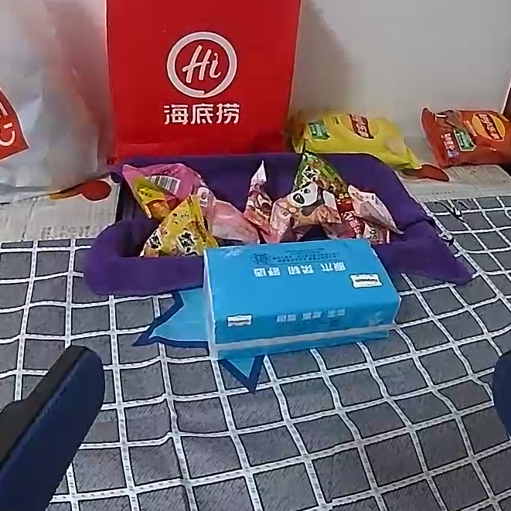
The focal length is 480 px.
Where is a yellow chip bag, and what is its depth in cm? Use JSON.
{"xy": [354, 136], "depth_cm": 67.4}
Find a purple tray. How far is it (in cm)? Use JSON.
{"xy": [122, 256], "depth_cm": 42.4}
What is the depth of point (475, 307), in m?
0.452
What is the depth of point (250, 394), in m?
0.349
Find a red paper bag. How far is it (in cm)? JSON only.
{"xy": [203, 59], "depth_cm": 53.3}
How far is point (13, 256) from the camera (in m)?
0.427
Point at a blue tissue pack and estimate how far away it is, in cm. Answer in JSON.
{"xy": [300, 298], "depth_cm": 36.9}
